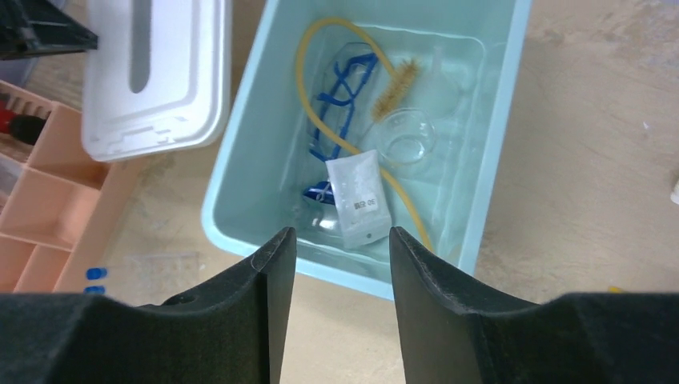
Next: overall length of the white packet located at x=361, y=207. Give it in centimetres. Answer: It's about 9.3 centimeters long.
3 centimeters wide hole, the white packet located at x=361, y=207 pass or not
True or false? Answer: false
From where the camera stands, is the brush located at x=390, y=99 or the white lid located at x=156, y=90 closer? Answer: The white lid, by the look of it.
